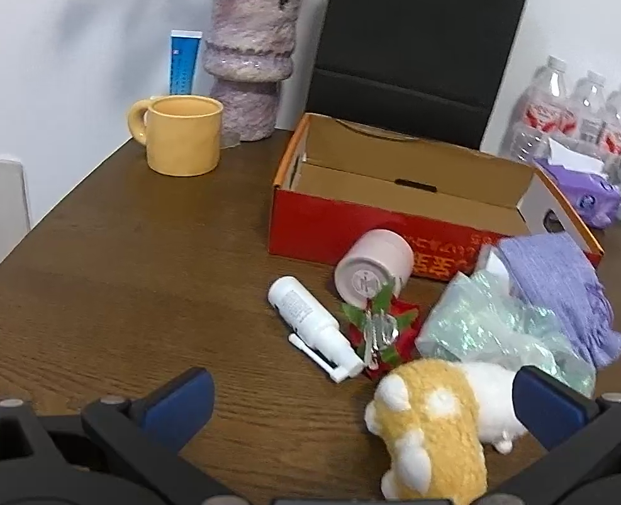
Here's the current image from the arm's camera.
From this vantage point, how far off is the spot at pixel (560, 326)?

0.339 meters

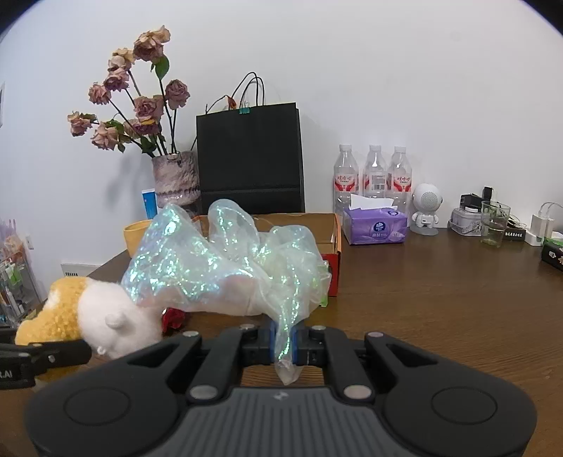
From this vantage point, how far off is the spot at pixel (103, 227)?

0.888 meters

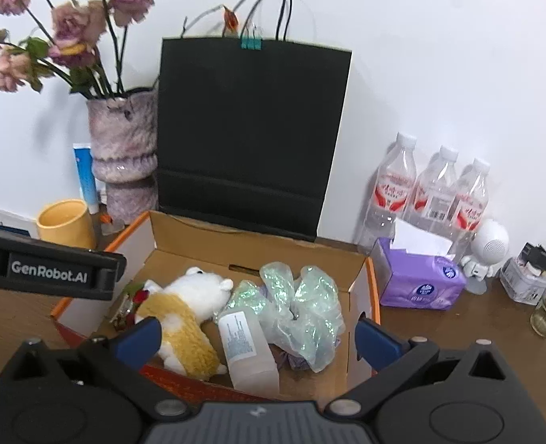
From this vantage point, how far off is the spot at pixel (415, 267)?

0.394 meters

